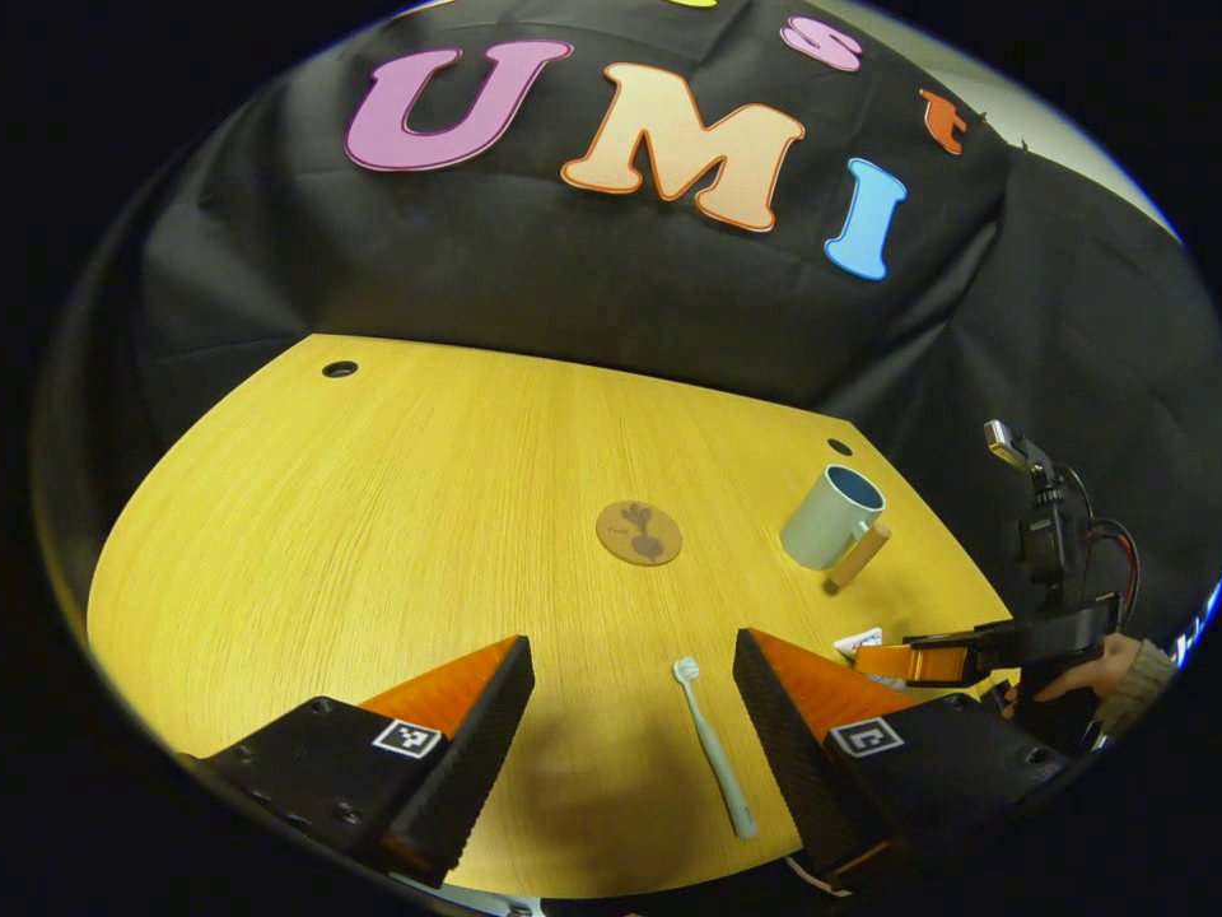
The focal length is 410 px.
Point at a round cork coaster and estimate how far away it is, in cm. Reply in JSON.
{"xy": [640, 533], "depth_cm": 37.7}
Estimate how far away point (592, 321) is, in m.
0.61
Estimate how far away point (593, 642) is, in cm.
26.7
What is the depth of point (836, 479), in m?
0.40
